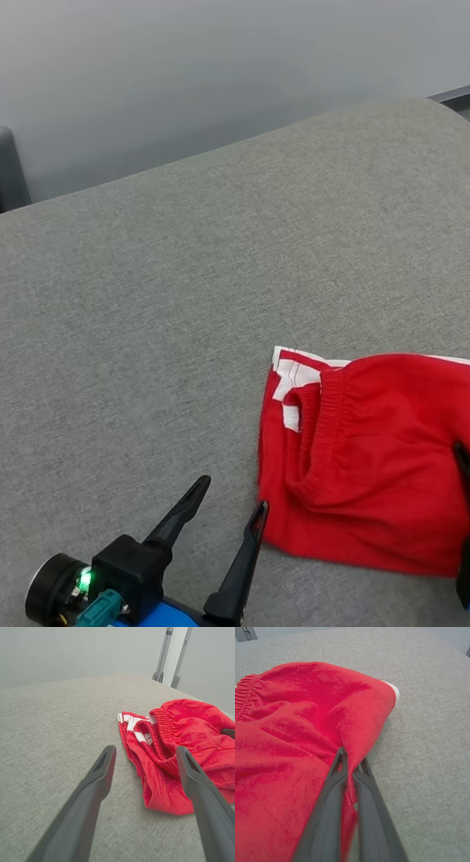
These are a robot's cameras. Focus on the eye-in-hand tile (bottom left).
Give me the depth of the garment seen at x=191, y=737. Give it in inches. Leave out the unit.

7.1

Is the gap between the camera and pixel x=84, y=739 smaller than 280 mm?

Yes.

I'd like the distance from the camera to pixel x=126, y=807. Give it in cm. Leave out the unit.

15.1

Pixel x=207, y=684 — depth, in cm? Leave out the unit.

91.6

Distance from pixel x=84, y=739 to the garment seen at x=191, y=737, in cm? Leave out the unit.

13.3

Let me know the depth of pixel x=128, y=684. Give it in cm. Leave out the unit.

39.4

